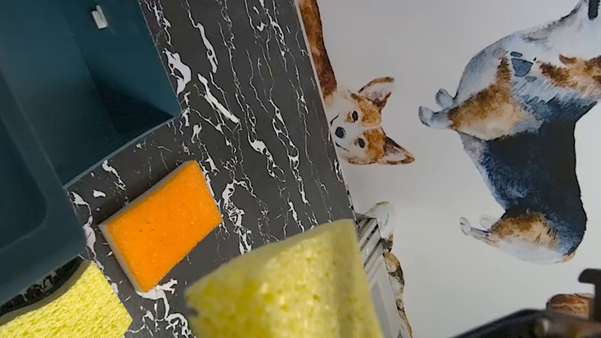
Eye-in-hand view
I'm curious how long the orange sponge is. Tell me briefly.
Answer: Lengthwise, the orange sponge comes in at around 11.3 cm.
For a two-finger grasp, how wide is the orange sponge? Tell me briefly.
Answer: A grasp on the orange sponge requires a jaw opening of about 7.1 cm.
